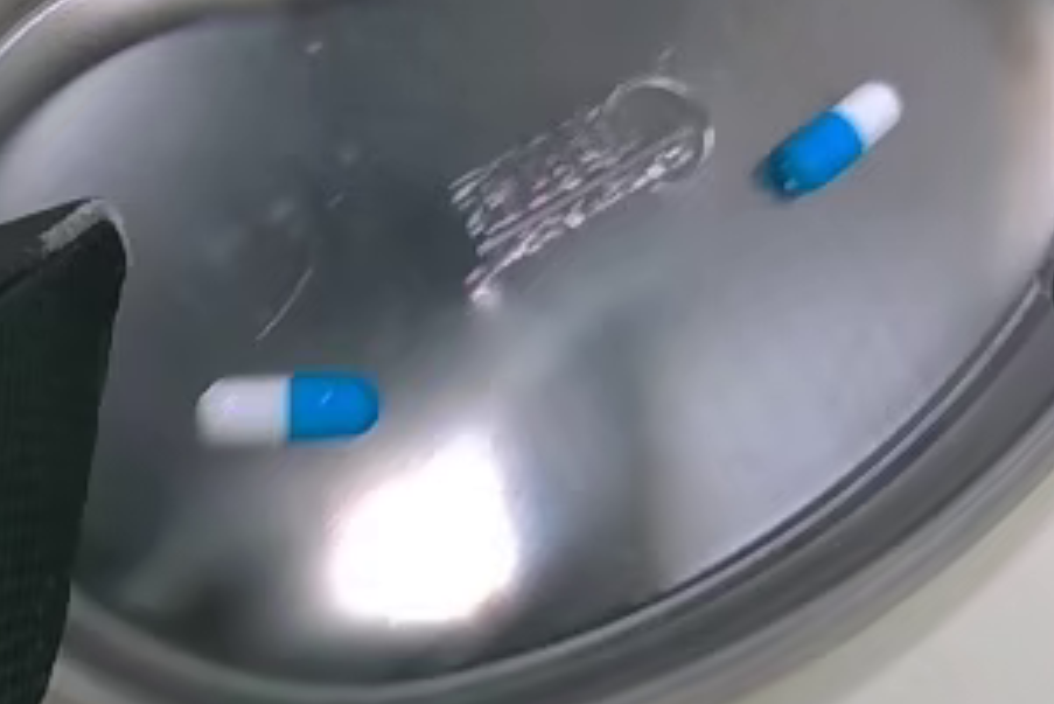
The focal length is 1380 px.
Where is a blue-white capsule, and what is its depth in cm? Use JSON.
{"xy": [246, 408], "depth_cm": 16.7}
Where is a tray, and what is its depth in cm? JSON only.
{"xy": [425, 57], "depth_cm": 18.3}
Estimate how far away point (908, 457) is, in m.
0.172
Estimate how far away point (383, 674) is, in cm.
15.8
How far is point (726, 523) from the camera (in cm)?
17.3
